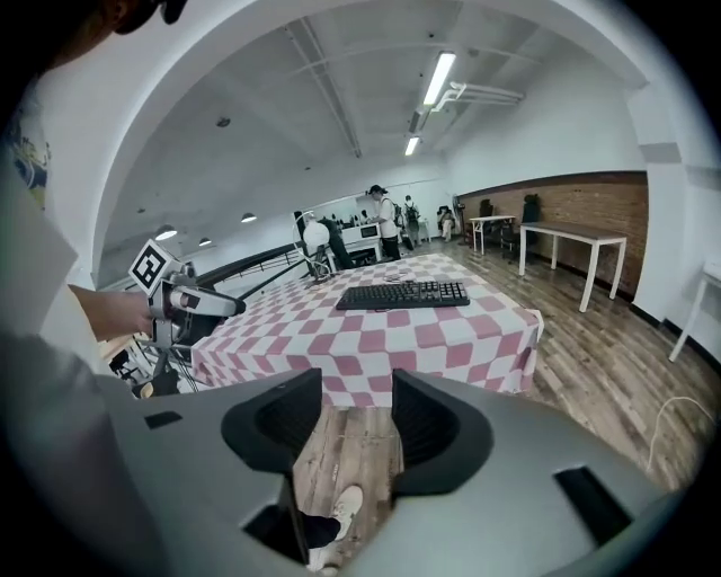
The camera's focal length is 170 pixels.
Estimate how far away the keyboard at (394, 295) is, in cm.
59.2
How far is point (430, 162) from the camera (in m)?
5.302
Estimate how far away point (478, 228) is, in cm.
336.2
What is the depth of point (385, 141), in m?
4.469
